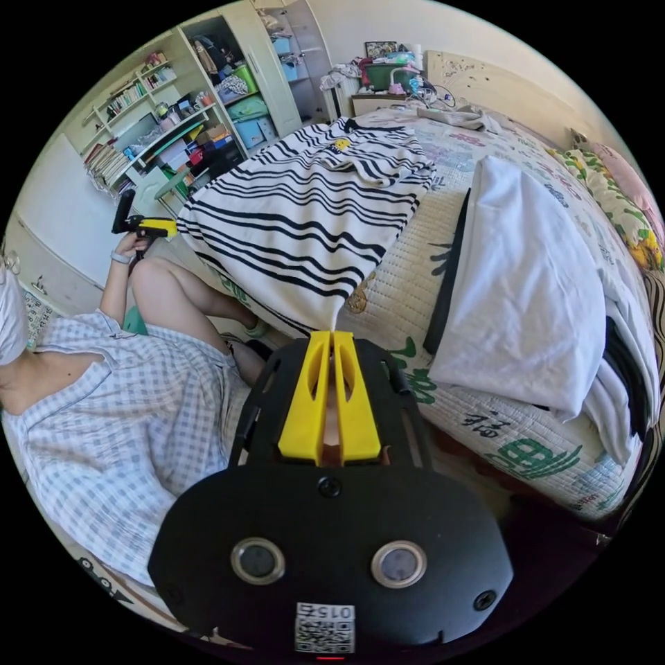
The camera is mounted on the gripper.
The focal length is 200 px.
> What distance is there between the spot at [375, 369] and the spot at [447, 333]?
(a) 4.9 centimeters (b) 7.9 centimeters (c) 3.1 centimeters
b
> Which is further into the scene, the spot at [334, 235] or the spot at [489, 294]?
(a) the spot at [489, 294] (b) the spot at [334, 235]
b
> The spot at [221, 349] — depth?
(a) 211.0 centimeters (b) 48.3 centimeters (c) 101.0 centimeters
b
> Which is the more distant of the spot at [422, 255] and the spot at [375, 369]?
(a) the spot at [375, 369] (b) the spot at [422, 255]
b
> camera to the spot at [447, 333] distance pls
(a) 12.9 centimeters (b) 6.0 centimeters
a
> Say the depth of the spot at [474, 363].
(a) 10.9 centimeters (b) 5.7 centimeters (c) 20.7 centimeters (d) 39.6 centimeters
a
